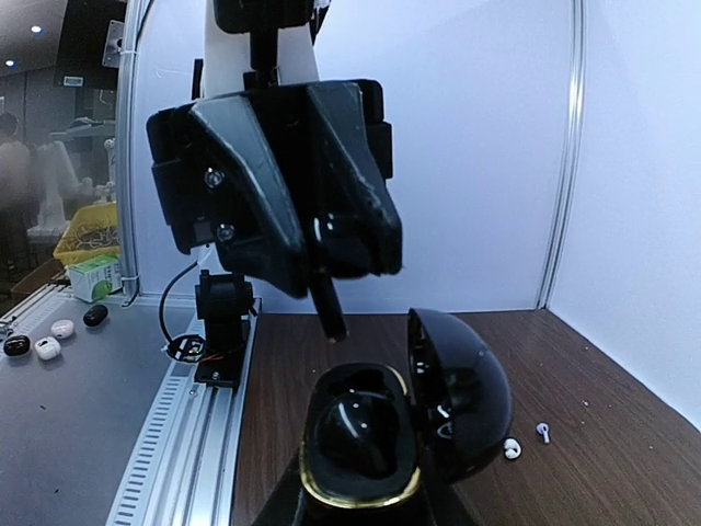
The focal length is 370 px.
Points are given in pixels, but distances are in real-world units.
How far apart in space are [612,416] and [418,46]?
780mm

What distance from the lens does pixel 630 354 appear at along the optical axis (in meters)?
0.61

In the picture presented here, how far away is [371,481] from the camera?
2.55 inches

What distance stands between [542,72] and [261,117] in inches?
34.10

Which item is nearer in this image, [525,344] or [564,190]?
[525,344]

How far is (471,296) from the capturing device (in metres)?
0.88

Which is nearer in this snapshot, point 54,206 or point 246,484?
point 246,484

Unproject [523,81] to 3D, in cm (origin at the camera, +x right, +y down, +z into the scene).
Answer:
(38.7, -41.4, 73.3)

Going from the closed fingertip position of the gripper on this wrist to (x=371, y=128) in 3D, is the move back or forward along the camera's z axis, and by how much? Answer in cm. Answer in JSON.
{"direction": "forward", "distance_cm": 6.7}

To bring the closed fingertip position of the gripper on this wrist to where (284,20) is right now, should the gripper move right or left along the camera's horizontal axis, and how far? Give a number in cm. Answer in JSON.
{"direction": "left", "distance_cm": 2.6}

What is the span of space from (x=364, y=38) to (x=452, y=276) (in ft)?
1.85

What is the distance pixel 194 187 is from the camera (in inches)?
5.37

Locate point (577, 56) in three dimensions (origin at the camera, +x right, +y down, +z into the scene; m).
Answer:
(0.553, -0.508, 0.714)

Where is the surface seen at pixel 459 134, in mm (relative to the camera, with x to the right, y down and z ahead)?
(224, -273, 752)

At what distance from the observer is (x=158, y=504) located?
28.5cm

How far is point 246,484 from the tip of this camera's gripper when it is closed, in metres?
0.33

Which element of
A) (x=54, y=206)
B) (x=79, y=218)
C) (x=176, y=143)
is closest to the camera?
(x=176, y=143)

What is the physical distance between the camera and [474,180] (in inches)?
31.13

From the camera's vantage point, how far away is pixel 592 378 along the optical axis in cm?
56.6

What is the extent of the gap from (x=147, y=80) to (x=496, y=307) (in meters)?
0.97

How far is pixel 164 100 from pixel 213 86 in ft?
2.09

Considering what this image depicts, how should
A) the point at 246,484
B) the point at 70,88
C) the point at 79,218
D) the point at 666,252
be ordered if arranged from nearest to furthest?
the point at 246,484 → the point at 666,252 → the point at 70,88 → the point at 79,218

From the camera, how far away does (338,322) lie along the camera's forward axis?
0.300 ft

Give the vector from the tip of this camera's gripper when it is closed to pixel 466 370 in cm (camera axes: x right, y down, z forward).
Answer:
(3.0, -2.3, 0.8)

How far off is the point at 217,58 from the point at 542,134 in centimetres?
85.5

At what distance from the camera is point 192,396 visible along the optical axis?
461 millimetres

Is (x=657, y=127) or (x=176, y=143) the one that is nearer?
(x=176, y=143)
